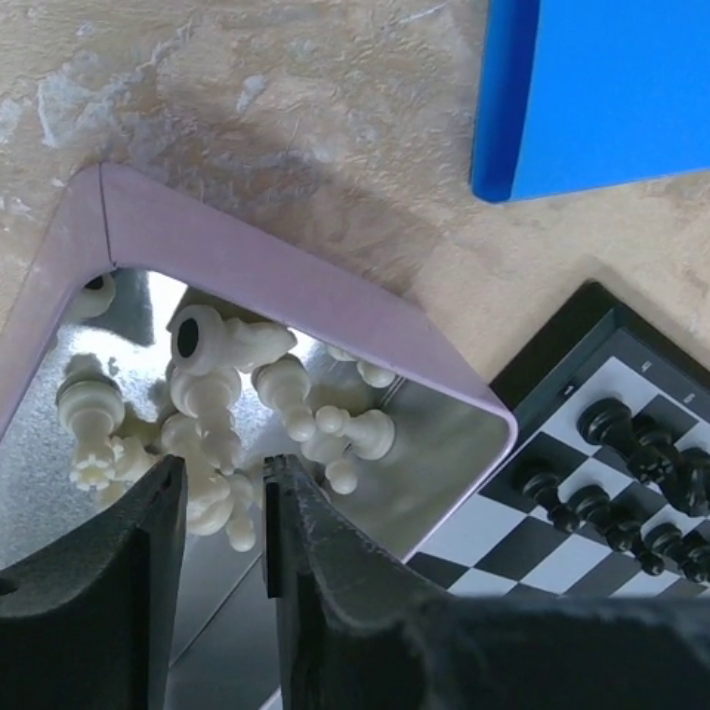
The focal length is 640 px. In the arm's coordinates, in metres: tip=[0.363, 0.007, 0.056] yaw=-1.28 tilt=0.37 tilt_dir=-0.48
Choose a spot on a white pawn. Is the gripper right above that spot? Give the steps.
White pawn: pixel (216, 343)
Where the gripper would land: (210, 400)
Gap right in the picture: about 0.001 m
Gap up in the picture: about 0.022 m
Picture right, in the arm's axes = (cos(yaw), sin(yaw)) = (cos(-1.28), sin(-1.28)) = (0.287, -0.958)
Picture up, in the arm's axes = (-sin(yaw), cos(yaw)) = (0.958, 0.287)
Move = gap right * picture right + gap up * picture up = 0.001 * (0.287, -0.958) + 0.022 * (0.958, 0.287) = (0.021, 0.005) m
New position = tip + move = (0.363, 0.007) + (0.021, 0.005) = (0.384, 0.012) m
Distance to move = sqrt(0.021^2 + 0.005^2) = 0.022 m
Lined up (within 0.02 m)? 0.022 >= 0.02, so no
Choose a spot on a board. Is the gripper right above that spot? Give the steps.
Board: pixel (599, 358)
Where the gripper would land: (210, 400)
Gap right in the picture: about 0.122 m
Gap up in the picture: about -0.003 m
Picture right, in the arm's axes = (cos(yaw), sin(yaw)) = (cos(-1.28), sin(-1.28)) = (0.287, -0.958)
Picture up, in the arm's axes = (-sin(yaw), cos(yaw)) = (0.958, 0.287)
Move = gap right * picture right + gap up * picture up = 0.122 * (0.287, -0.958) + (-0.003) * (0.958, 0.287) = (0.032, -0.118) m
New position = tip + move = (0.363, 0.007) + (0.032, -0.118) = (0.395, -0.111) m
Distance to move = sqrt(0.032^2 + (-0.118)^2) = 0.122 m
Lined up (within 0.02 m)? 0.122 >= 0.02, so no
